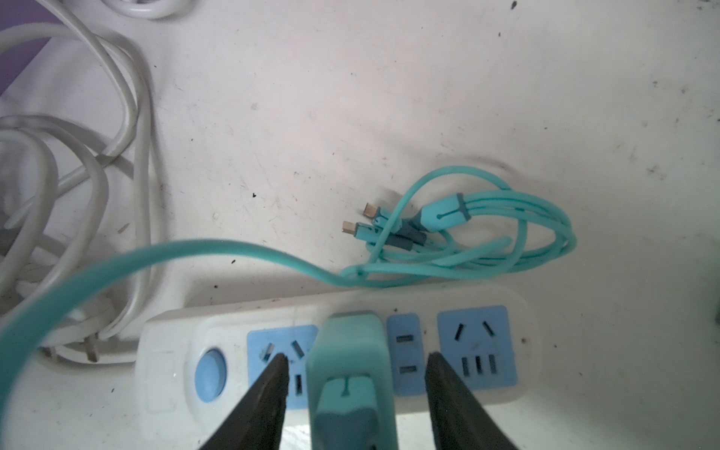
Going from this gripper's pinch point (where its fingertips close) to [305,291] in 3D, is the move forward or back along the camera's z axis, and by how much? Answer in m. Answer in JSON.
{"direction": "forward", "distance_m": 0.055}

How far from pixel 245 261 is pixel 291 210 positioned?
40mm

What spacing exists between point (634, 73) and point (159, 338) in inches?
12.37

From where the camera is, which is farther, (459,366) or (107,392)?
(107,392)

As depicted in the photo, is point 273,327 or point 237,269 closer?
point 273,327

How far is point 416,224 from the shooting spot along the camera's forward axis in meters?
0.142

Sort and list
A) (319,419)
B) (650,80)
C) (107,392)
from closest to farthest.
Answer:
(319,419)
(107,392)
(650,80)

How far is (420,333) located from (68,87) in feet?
0.855

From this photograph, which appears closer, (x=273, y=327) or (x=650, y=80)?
(x=273, y=327)

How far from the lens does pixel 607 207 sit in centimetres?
15.5

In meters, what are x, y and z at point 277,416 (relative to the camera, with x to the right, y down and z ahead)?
(-0.026, 0.060, 0.082)

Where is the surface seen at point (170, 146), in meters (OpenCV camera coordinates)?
(-0.120, -0.045, 0.161)

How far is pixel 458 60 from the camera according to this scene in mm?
168

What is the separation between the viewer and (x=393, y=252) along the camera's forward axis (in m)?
0.148

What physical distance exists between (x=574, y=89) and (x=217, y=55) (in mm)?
237

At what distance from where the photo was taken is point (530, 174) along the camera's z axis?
15.8 centimetres

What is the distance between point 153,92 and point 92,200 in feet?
0.243

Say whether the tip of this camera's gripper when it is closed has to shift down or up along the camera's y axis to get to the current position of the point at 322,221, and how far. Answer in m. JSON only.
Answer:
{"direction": "up", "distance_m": 0.050}

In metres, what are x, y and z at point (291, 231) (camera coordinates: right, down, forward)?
(-0.041, 0.006, 0.154)

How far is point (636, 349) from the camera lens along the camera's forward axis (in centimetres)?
14.5

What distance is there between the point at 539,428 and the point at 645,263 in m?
0.111

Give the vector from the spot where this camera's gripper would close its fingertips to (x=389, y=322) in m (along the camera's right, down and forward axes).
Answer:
(0.015, -0.006, 0.023)

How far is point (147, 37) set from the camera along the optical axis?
0.558 ft

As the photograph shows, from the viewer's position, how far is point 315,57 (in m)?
0.168

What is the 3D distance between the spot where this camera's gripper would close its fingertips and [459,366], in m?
0.053

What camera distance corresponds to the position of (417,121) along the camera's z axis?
0.162m

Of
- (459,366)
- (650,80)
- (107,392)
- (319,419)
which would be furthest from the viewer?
(650,80)
